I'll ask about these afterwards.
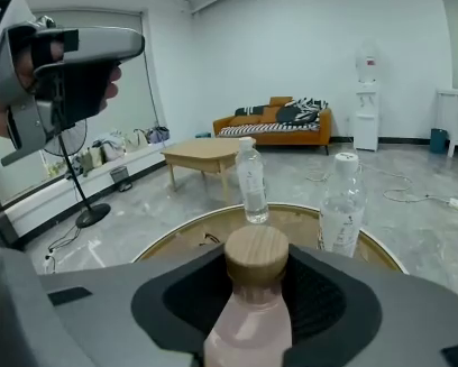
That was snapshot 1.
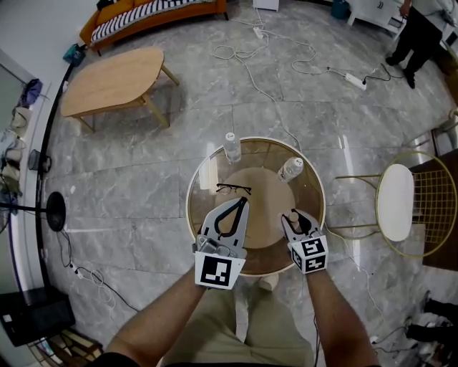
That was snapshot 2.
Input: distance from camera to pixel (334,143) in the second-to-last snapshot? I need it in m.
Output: ~2.2 meters
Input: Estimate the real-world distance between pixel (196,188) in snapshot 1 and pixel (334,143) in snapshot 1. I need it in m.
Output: ~2.1 meters
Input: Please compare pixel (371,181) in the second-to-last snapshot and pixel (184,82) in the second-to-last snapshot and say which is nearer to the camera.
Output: Pixel (371,181) in the second-to-last snapshot
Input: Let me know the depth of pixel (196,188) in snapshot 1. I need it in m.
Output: ~1.8 meters
